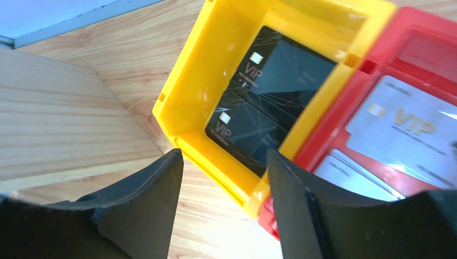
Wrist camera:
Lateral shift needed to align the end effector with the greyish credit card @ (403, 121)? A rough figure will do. right: 6 in
